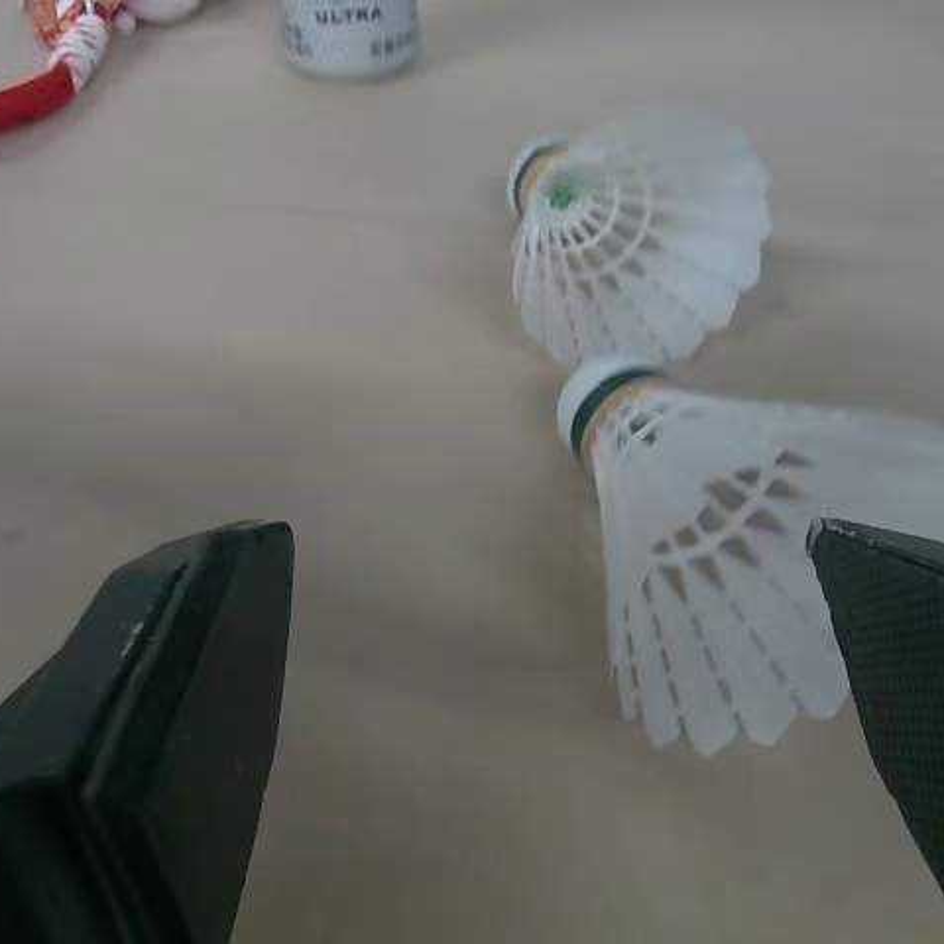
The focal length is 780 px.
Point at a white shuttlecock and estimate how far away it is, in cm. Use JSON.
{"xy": [646, 217], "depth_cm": 19.6}
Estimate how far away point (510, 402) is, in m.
0.18
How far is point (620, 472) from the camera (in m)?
0.14
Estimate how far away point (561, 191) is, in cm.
20.7
